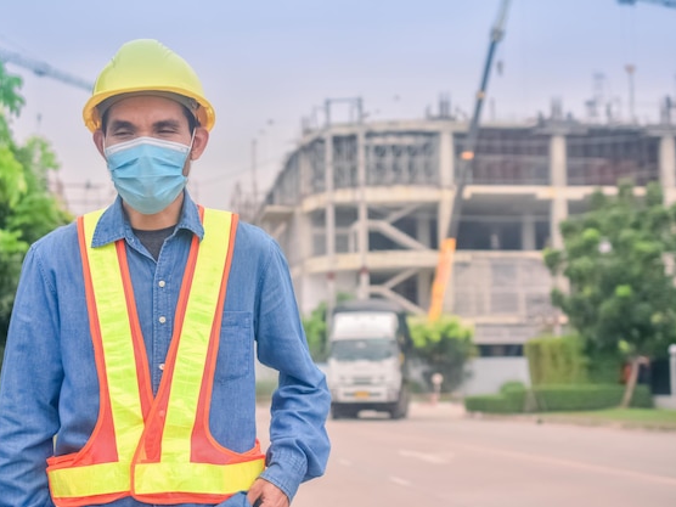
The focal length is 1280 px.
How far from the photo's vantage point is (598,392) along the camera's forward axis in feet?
124

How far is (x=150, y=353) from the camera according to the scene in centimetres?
283

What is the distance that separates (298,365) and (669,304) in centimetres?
3490

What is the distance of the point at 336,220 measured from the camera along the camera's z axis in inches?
2690

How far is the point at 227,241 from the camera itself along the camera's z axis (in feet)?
9.86

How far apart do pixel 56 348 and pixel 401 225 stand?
6601 centimetres

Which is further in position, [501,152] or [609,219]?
[501,152]

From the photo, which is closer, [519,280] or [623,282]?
[623,282]

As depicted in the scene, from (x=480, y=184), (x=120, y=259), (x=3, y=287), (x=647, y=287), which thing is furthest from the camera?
(x=480, y=184)

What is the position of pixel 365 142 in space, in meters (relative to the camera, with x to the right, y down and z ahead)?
(1.38, -5.57, 64.26)

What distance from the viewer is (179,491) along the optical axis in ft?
9.09

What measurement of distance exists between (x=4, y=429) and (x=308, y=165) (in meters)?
65.2

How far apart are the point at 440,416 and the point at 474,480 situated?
27.9m

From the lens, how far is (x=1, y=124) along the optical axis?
10957 mm

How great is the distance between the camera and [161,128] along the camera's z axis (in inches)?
118

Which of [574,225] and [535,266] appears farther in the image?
[535,266]

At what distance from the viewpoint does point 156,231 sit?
3.00 metres

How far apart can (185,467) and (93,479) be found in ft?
0.65

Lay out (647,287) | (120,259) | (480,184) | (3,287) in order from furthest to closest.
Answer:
(480,184) > (647,287) > (3,287) > (120,259)

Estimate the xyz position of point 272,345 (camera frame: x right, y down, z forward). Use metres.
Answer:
(-0.15, 0.22, 3.02)

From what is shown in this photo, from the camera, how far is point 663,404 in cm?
4079

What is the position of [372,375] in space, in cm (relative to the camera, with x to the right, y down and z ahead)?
(106, 372, 3901)

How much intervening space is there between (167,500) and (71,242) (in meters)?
0.65
